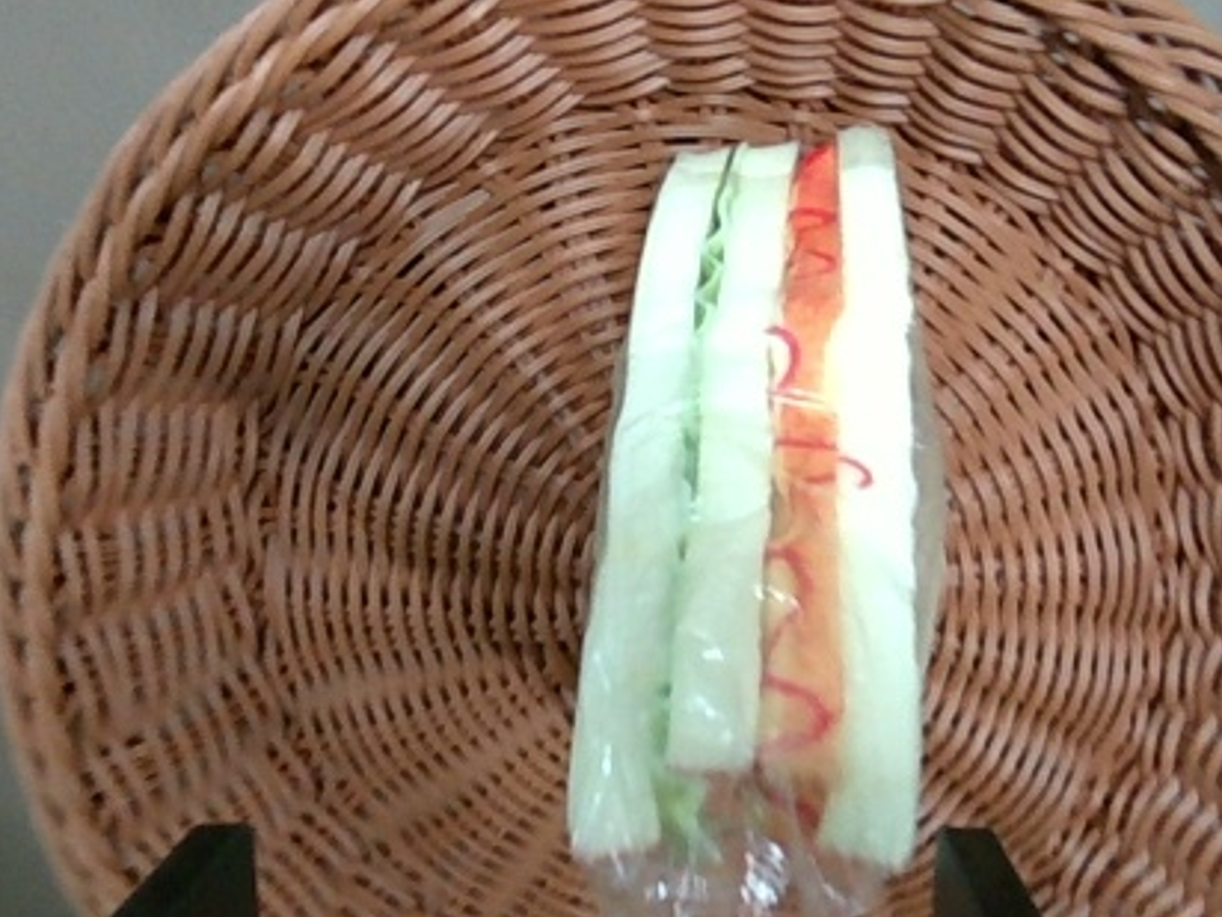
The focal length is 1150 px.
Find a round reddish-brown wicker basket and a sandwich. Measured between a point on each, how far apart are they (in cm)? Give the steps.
Round reddish-brown wicker basket: at (265, 491), depth ≈ 27.0 cm
Sandwich: at (760, 526), depth ≈ 17.8 cm
Offset in the image plane ≈ 11.1 cm
Depth offset = 27.0 − 17.8 = 9.2 cm
Total distance = √(offset in the image plane² + depth offset²) = √(11.1² + 9.2²) = 14.4 cm
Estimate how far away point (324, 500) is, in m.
0.27
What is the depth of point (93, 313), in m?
0.22
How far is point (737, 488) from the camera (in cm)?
18.3
